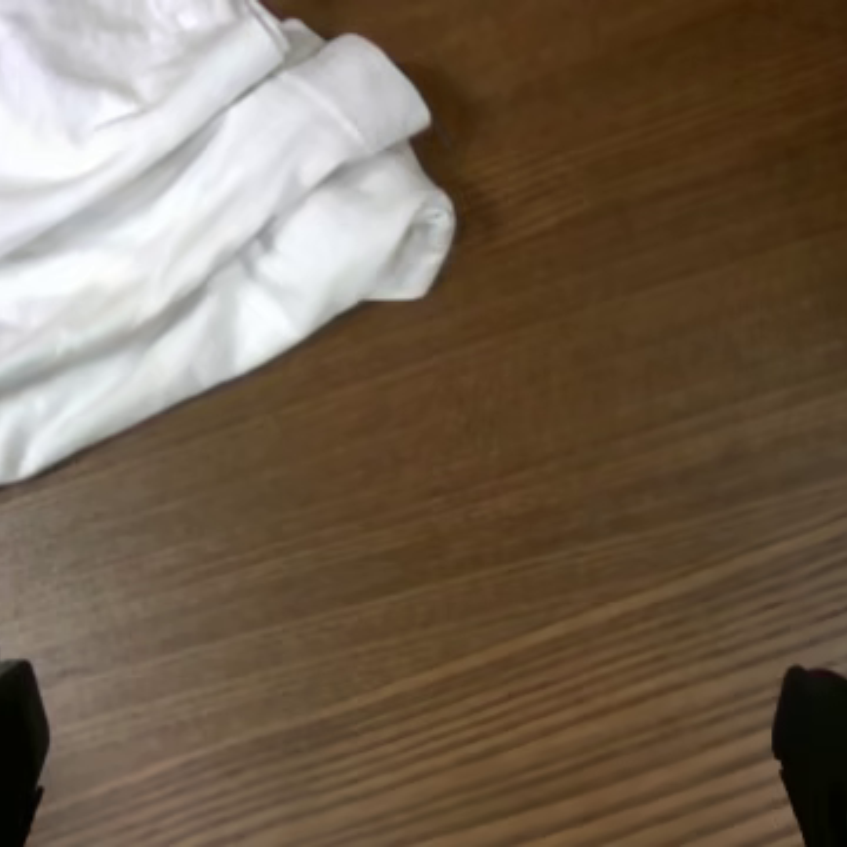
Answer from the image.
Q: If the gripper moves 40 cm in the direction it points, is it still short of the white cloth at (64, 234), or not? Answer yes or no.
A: No.
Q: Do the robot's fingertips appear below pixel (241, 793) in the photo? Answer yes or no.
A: No.
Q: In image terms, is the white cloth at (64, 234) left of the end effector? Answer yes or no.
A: Yes.
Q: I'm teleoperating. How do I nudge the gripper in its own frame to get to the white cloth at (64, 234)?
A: Left 12.5 cm; up 2.1 cm; forward 19.0 cm.
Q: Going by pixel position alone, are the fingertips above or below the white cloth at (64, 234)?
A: Below.
